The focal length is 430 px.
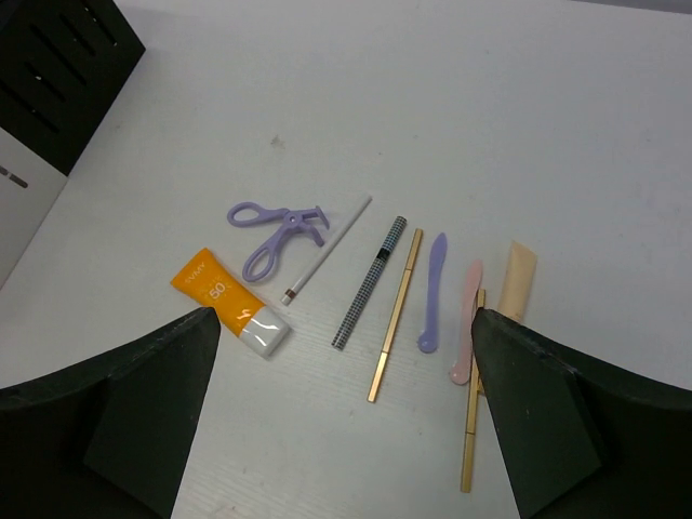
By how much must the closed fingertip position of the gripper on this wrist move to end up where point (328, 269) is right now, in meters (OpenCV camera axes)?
(-0.013, -0.010, 0.229)

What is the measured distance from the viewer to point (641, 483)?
0.208 ft

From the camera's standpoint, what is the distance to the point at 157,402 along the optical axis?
0.340 feet

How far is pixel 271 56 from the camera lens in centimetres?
48.4

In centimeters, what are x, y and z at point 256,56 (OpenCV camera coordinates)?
(-9.8, -23.1, 48.7)

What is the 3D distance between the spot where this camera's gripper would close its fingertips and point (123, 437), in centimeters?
7.8

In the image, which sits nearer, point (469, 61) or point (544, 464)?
point (544, 464)

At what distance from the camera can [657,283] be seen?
336 millimetres

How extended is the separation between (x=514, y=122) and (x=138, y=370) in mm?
409

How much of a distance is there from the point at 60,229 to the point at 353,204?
0.303m

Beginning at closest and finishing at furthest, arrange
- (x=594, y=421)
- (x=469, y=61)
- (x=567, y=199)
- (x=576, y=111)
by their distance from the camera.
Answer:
1. (x=594, y=421)
2. (x=567, y=199)
3. (x=576, y=111)
4. (x=469, y=61)

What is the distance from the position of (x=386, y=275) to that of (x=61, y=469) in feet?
1.023

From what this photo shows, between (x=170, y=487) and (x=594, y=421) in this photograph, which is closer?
(x=594, y=421)

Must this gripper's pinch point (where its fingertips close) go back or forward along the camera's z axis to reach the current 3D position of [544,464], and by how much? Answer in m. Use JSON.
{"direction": "back", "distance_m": 0.055}

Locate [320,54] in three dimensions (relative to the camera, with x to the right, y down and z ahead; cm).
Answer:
(-2.4, -22.7, 47.5)

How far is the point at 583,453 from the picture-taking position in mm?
78

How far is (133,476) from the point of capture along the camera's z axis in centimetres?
9.2

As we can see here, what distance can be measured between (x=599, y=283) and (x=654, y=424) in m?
0.327

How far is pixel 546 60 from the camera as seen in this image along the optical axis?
0.431m

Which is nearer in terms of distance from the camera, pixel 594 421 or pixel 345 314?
pixel 594 421

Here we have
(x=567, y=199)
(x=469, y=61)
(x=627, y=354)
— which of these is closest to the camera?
(x=627, y=354)

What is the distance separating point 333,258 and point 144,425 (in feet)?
0.950

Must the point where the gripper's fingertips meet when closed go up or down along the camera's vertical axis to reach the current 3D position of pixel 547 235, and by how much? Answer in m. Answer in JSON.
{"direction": "up", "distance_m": 0.040}

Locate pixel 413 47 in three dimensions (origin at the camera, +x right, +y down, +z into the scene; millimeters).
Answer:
(78, -229, 460)

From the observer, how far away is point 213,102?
0.470 m

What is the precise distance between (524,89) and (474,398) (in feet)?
0.996

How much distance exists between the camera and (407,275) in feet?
1.188
